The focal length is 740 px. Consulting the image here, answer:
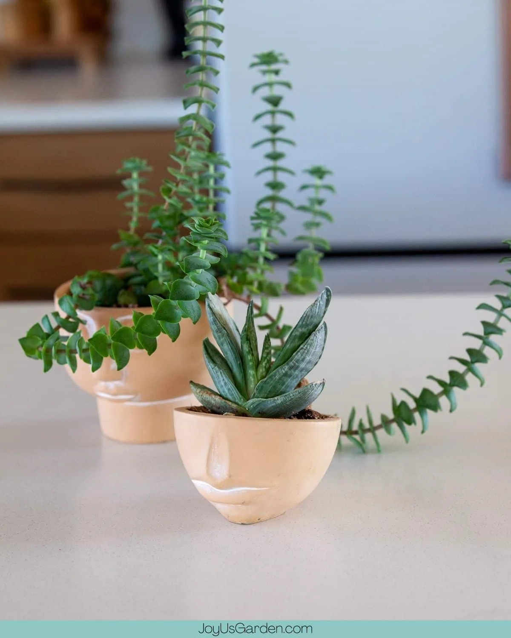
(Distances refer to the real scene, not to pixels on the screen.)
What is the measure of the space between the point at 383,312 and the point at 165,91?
1.93 metres

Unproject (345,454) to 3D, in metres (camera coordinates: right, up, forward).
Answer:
(0.08, -0.12, 0.66)

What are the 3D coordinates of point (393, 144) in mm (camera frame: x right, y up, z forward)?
(491, 621, 2623)

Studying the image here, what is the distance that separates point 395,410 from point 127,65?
2893 millimetres

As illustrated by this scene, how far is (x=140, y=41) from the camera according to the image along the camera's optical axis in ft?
10.4

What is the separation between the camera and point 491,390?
0.82 metres

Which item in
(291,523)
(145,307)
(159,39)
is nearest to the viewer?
(291,523)

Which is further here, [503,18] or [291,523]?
[503,18]

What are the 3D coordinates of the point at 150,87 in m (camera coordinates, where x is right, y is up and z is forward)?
(-0.41, 0.90, 2.87)

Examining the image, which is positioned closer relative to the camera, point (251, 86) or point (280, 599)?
point (280, 599)

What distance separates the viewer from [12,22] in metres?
3.22

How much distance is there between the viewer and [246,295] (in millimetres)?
889

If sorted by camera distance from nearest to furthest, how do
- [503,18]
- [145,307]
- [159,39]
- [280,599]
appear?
1. [280,599]
2. [145,307]
3. [503,18]
4. [159,39]

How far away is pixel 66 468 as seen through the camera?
657mm

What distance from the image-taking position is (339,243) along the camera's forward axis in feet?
8.84

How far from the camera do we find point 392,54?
2545 mm

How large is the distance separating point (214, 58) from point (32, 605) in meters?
2.53

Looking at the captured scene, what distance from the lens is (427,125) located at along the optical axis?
260 cm

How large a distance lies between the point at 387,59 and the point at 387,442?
214cm

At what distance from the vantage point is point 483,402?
791mm

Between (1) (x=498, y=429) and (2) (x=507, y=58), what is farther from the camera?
(2) (x=507, y=58)

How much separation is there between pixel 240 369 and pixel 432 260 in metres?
2.27

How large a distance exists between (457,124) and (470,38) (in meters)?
0.29
